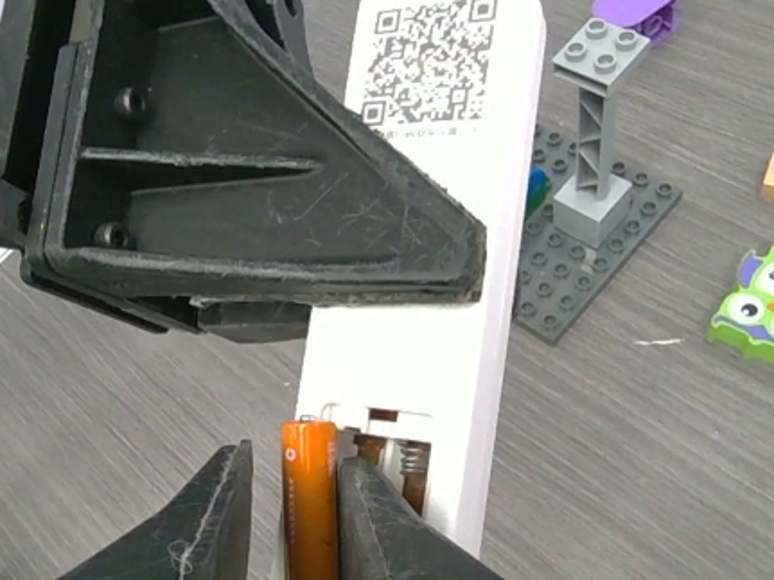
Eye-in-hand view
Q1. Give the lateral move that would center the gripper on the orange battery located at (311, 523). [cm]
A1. It comes to 0.4 cm to the right.

